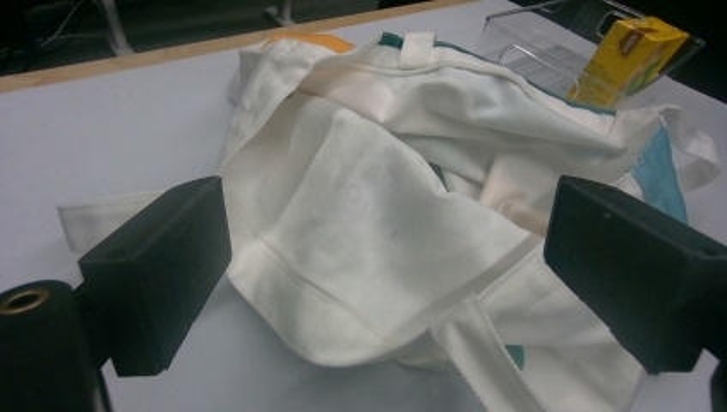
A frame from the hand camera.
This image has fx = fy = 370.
Distance of the bag at [378, 213] from the lens (inches)?
=> 7.7 inches
Judge whether the surface at [491, 191] lies more than 21 inches away from the camera.
=> no
What is the distance between the camera and the surface at [258, 174] (inches)?
=> 9.9 inches
How much is the distance from the bag at [378, 213] to the surface at [684, 179] (inches)?
=> 11.7 inches
Can you estimate how far the surface at [136, 268] is from the surface at [126, 24] (inches)?
=> 83.4 inches
i need the depth for the surface at [534, 296]
I need it in inches.
=> 6.5 inches
Tell me the distance between the surface at [222, 158] and the surface at [491, 191]. I need it in inches.
=> 7.5 inches
Looking at this photo, what's the depth of the surface at [126, 24] (inches)?
=> 66.7 inches
